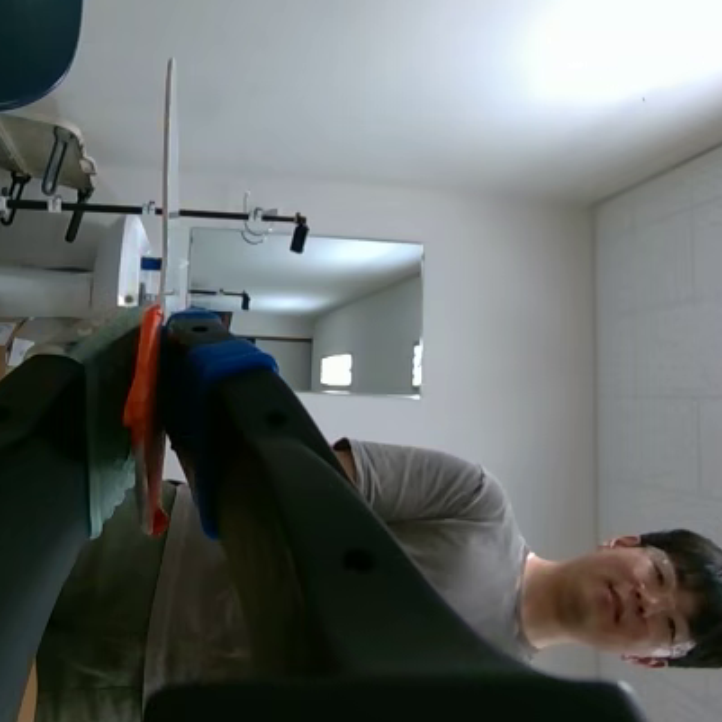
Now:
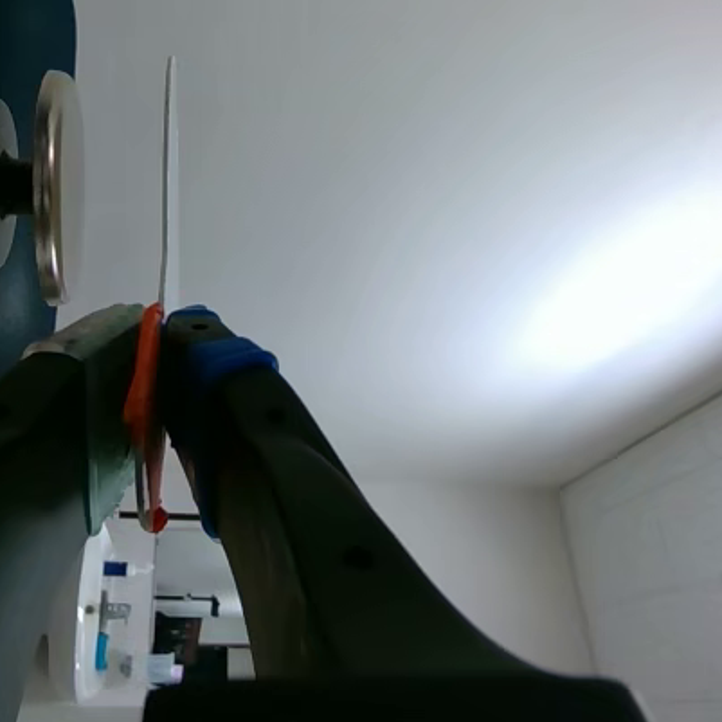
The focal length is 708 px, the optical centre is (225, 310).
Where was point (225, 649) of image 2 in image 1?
[254, 339]
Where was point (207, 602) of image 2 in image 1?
[238, 297]
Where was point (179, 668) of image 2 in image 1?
hidden
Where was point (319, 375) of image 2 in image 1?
[364, 74]
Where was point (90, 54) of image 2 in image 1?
out of view
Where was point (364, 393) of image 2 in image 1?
[410, 95]
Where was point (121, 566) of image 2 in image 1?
[157, 261]
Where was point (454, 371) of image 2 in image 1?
[510, 73]
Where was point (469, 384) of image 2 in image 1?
[524, 88]
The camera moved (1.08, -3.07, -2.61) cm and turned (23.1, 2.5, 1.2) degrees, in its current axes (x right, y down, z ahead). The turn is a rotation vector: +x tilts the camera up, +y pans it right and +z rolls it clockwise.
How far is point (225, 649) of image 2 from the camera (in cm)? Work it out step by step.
Same point in image 1: (254, 339)
Lens distortion: small
Corrected for the turn = (254, 339) rotated by (-23.1, -2.5, -1.2) degrees = (228, 646)
Shift in x = 228 - 225 = 3 px, too small to triangulate
Estimated depth ~ 257.4 cm
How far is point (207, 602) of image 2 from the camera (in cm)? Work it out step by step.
Same point in image 1: (238, 297)
Lens distortion: small
Corrected for the turn = (238, 297) rotated by (-23.1, -2.5, -1.2) degrees = (209, 597)
Shift in y = 597 - 602 = -5 px, too small to triangulate
Estimated depth ~ 268.1 cm
